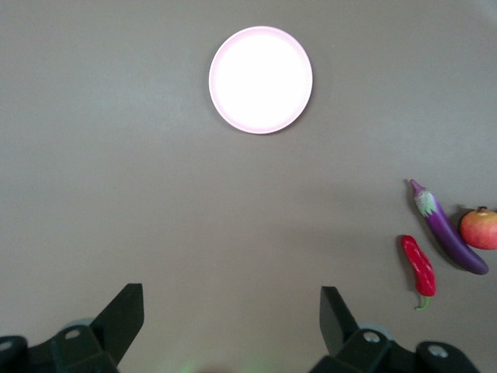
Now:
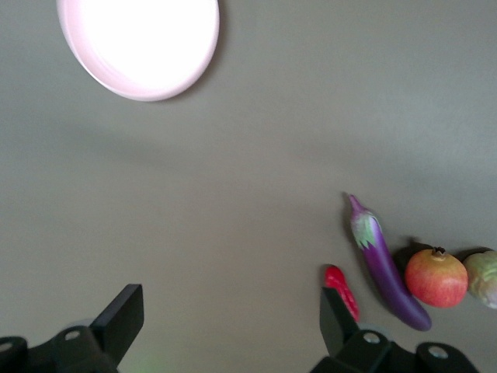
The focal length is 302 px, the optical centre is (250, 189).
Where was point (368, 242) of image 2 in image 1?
[431, 210]
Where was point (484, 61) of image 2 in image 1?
[482, 79]
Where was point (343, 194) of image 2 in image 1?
[405, 181]
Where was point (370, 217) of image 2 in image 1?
[429, 192]
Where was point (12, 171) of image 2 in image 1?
[162, 199]
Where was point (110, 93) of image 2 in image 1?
[235, 133]
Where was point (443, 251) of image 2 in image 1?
[486, 208]
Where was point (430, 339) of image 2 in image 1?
[489, 283]
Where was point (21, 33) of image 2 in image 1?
[174, 103]
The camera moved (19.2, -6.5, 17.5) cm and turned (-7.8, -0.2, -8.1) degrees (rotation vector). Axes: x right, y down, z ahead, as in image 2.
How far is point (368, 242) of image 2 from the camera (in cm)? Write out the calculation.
Match in image 1: (431, 210)
Lens distortion: small
Without the rotation = (431, 210) rotated by (7.8, 0.2, 8.1) degrees = (430, 194)
Disparity in x = 430 - 368 = 62 px
Pixels from centre = 430 - 250 = 180 px
Depth = (focal length * move right - pixels from centre * move ahead) / disparity = (302 * 19.2 - 180 * 17.5) / 62 = (5798.4 - 3150) / 62 = 2648.4 / 62 = 42.7 cm
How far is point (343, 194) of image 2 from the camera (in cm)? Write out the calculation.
Match in image 1: (405, 181)
Lens distortion: small
Without the rotation = (405, 181) rotated by (7.8, 0.2, 8.1) degrees = (410, 162)
Disparity in x = 410 - 343 = 67 px
Pixels from centre = 410 - 250 = 160 px
Depth = (focal length * move right - pixels from centre * move ahead) / disparity = (302 * 19.2 - 160 * 17.5) / 67 = (5798.4 - 2800) / 67 = 2998.4 / 67 = 44.8 cm
